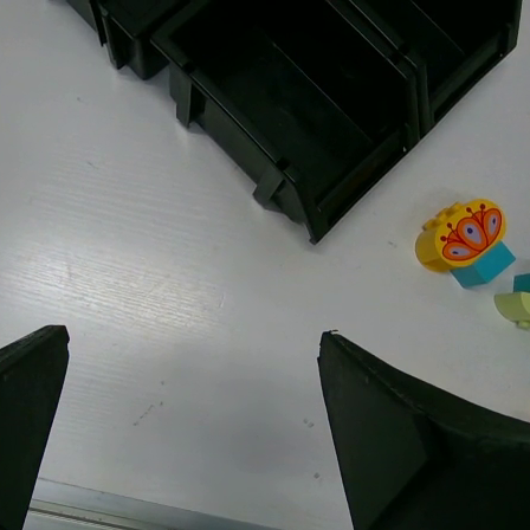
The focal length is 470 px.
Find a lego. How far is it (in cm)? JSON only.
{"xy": [454, 239], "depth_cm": 35.4}
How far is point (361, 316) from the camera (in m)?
0.375
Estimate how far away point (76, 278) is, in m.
0.364
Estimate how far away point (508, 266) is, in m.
0.386
